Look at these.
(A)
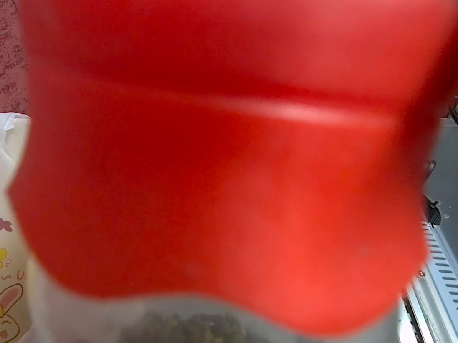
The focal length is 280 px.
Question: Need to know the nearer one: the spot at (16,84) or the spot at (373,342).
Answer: spot at (373,342)

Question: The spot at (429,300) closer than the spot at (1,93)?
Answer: yes

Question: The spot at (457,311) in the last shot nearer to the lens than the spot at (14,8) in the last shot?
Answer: yes

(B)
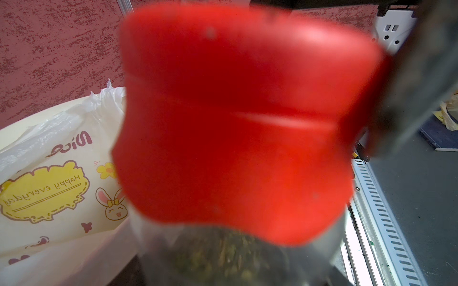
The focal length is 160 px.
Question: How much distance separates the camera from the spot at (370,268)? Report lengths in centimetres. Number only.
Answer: 31.7

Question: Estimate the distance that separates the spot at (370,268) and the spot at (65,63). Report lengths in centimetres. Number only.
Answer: 87.8

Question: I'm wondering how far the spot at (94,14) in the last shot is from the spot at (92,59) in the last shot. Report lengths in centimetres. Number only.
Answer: 13.9

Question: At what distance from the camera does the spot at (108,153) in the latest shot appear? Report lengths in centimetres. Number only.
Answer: 30.0

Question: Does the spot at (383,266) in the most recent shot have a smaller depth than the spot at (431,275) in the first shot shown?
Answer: yes

